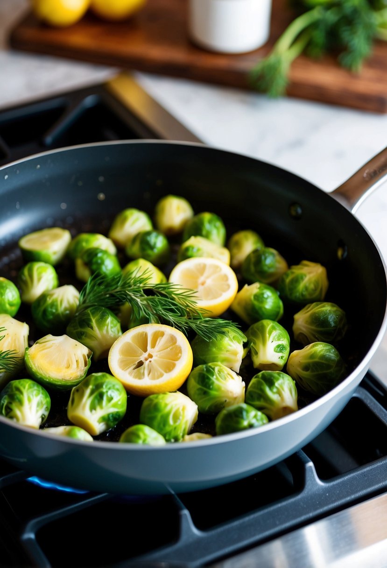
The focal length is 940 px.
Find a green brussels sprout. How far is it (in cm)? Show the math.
Position in the image: (58, 361)
Endpoints: (24, 358), (89, 365)
Apparent size = sqrt((89 - 24)^2 + (365 - 358)^2) = 65 px
Physical size ≈ 4.2 cm
Distance from the camera = focal length * physical size / apparent size = 940 * 4.2 / 65 = 60.7 cm
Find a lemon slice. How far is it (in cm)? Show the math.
Position in the image: (151, 359)
Endpoints: (109, 363), (192, 355)
Apparent size = sqrt((192 - 109)^2 + (363 - 355)^2) = 83 px
Physical size ≈ 5.3 cm
Distance from the camera = focal length * physical size / apparent size = 940 * 5.3 / 83 = 60.0 cm
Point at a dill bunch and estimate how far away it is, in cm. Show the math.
Position in the image: (153, 303)
Endpoints: (85, 284), (244, 335)
Apparent size = sqrt((244 - 85)^2 + (335 - 284)^2) = 167 px
Physical size ≈ 11.5 cm
Distance from the camera = focal length * physical size / apparent size = 940 * 11.5 / 167 = 64.7 cm
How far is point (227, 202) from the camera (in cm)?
75.2
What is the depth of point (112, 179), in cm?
75.9
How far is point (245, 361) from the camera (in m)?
0.640
